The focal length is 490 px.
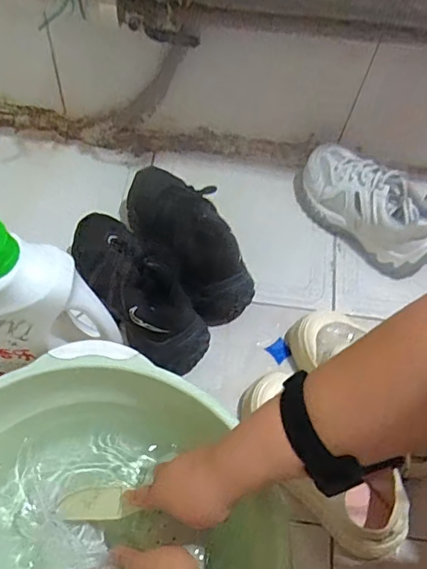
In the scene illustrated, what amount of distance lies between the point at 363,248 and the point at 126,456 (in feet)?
1.556

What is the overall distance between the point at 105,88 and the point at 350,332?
0.525 metres

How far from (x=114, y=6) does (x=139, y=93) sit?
0.160m

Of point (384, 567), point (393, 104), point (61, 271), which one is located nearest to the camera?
point (61, 271)

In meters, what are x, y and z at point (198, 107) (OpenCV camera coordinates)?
(-0.027, -0.253, 0.832)

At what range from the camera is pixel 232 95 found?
80.4cm

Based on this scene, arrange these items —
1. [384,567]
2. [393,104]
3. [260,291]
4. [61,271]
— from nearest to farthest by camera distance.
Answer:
[61,271], [384,567], [260,291], [393,104]

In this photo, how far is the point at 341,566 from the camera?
517mm

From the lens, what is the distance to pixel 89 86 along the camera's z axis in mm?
828

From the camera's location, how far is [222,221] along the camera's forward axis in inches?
26.48

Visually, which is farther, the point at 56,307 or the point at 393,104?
the point at 393,104

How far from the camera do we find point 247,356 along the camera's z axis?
26.58 inches

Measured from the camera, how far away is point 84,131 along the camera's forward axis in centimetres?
87.6

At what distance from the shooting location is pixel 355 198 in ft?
2.546

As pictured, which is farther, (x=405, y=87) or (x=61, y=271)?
(x=405, y=87)

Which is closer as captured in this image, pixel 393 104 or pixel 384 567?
pixel 384 567

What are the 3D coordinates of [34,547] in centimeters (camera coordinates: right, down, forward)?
(-18.9, 28.1, 45.9)

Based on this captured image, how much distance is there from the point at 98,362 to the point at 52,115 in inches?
21.89

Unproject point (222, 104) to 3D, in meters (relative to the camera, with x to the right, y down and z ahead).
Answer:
(0.010, -0.252, 0.818)

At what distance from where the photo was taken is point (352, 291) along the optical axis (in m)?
0.753

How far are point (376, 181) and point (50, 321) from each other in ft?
1.719

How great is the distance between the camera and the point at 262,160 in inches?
35.64

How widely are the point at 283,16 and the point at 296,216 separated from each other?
26.1 centimetres
